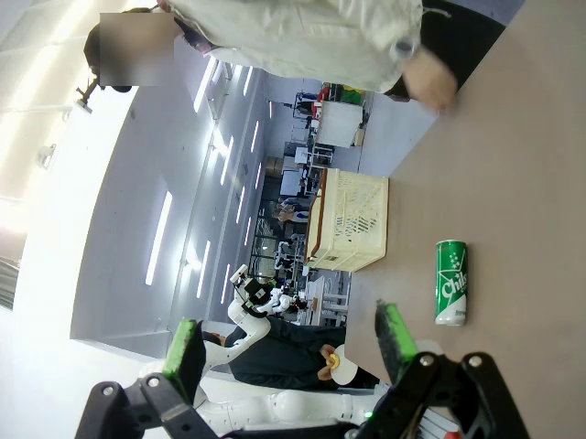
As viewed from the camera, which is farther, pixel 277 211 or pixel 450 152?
pixel 277 211

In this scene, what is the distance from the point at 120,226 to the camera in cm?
271.7

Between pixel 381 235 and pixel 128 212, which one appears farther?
pixel 128 212

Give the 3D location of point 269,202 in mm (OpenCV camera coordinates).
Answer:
(-368, -375, 5243)

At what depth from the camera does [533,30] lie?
1.038 feet

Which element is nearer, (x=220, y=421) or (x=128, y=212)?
(x=220, y=421)

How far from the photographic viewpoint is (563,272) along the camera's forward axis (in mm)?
272

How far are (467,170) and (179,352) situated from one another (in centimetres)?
56.4

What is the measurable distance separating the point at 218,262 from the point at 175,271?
992 millimetres

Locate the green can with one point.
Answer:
(450, 282)

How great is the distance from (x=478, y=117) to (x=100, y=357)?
7.886 ft

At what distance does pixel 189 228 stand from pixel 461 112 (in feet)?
13.944

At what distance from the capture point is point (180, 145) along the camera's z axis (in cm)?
375.0

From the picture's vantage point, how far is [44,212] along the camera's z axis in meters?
2.056

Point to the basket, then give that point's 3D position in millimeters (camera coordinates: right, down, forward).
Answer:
(352,220), at (171, -15, 931)

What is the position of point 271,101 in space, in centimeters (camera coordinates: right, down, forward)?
(-36.0, -209.6, 531.9)

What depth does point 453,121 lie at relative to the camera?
0.589 m

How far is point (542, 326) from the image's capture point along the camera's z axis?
290mm

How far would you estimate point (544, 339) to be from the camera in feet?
0.922
